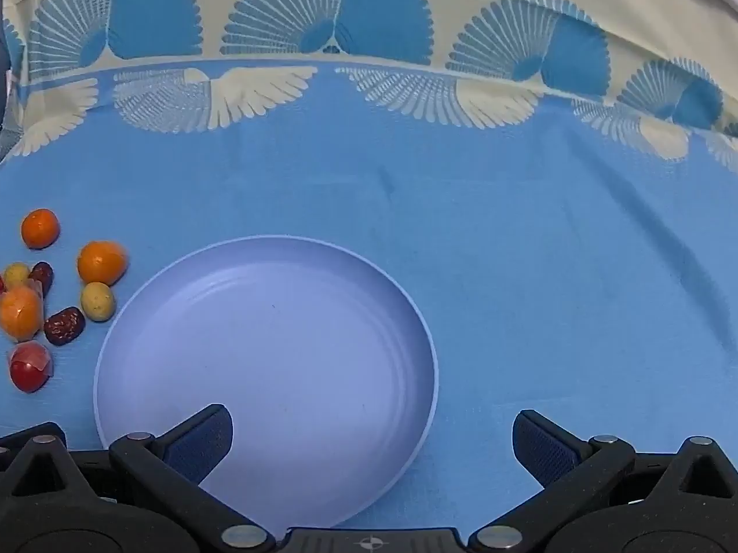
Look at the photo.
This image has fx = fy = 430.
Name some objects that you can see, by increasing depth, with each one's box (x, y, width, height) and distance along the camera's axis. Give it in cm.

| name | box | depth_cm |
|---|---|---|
| red wrapped candy | [8, 341, 45, 52] | 21.7 |
| dried red date | [43, 306, 43, 40] | 24.5 |
| purple plate | [93, 236, 345, 301] | 25.4 |
| dried red date | [28, 262, 26, 35] | 26.8 |
| orange fruit | [77, 241, 51, 45] | 27.0 |
| orange fruit | [21, 208, 39, 42] | 28.7 |

